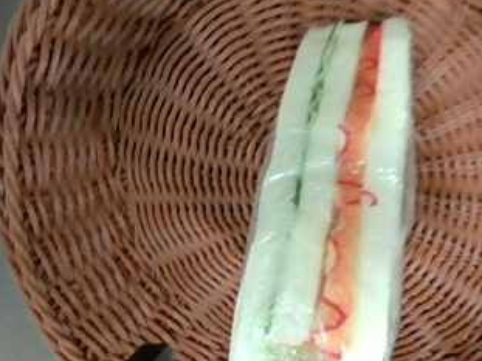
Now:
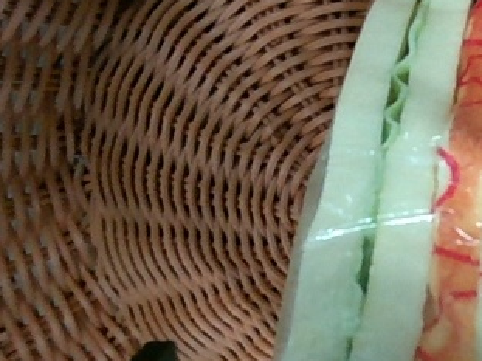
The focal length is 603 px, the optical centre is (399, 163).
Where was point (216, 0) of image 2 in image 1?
[204, 46]
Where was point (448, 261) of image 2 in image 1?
[344, 186]
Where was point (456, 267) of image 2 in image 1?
[349, 189]
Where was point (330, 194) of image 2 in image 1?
[277, 155]
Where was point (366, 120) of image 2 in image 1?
[298, 112]
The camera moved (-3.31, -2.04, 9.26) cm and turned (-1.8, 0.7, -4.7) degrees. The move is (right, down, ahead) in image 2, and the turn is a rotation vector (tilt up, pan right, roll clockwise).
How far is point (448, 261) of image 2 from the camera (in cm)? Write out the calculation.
Match in image 1: (344, 186)
Lens distortion: small
With the camera's turn undone = (344, 186) rotated by (1.8, -0.7, 4.7) degrees = (336, 162)
Disparity in x = 336 − 448 = -112 px
Pixels from centre = 336 − 399 = -63 px
Depth = (focal length × move right − pixels from centre × move ahead) / disparity = (603 × (-3.31) − (-63) × 9.26) / (-112) = (-1995.93 − (-583.38)) / (-112) = -1412.55 / (-112) = 12.6 cm
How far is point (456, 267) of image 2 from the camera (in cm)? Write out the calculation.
Match in image 1: (349, 189)
Lens distortion: small
With the camera's turn undone = (349, 189) rotated by (1.8, -0.7, 4.7) degrees = (340, 166)
Disparity in x = 340 − 456 = -116 px
Pixels from centre = 340 − 399 = -59 px
Depth = (focal length × move right − pixels from centre × move ahead) / disparity = (603 × (-3.31) − (-59) × 9.26) / (-116) = (-1995.93 − (-546.34)) / (-116) = -1449.59 / (-116) = 12.5 cm
